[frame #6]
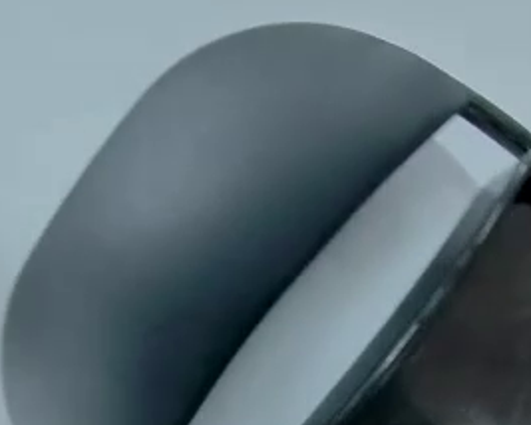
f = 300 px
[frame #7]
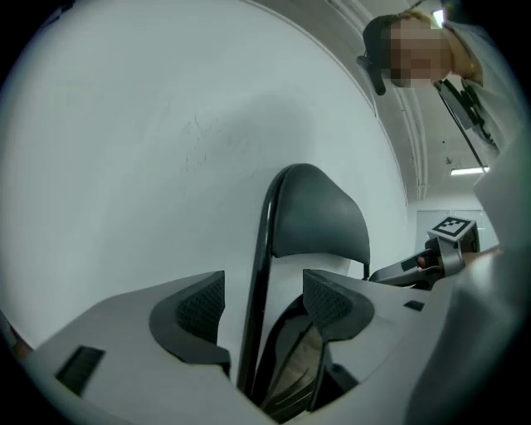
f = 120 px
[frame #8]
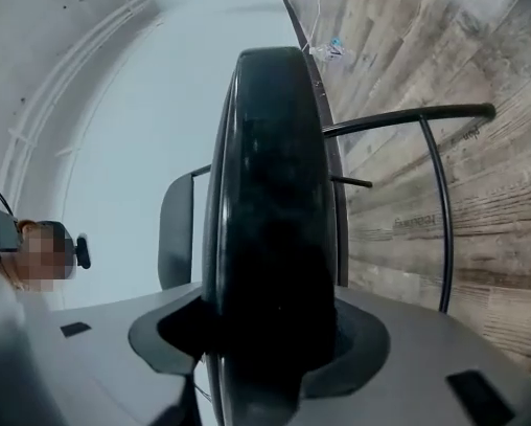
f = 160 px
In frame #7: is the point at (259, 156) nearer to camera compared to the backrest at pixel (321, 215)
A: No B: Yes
A
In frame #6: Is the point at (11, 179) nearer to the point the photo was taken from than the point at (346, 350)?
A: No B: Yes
A
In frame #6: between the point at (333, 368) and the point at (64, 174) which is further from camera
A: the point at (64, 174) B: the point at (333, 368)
A
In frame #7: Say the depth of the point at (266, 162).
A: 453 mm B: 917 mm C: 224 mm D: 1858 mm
C
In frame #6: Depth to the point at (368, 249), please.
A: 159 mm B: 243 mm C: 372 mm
B
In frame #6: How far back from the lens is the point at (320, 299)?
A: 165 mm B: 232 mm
B
